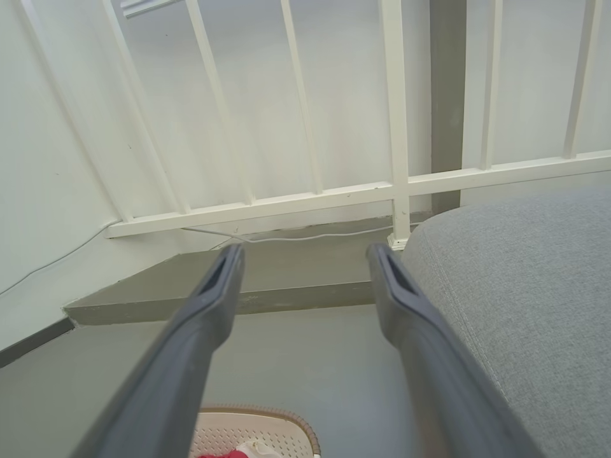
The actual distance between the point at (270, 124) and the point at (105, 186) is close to 508 mm.
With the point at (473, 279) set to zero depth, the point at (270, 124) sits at 634 mm.
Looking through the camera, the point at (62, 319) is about 877 mm away.
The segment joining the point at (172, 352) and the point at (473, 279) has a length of 329 mm.
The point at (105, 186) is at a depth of 839 mm.
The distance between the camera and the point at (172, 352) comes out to 67 mm.
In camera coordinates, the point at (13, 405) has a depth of 676 mm.
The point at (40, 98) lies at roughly 721 mm from the camera.
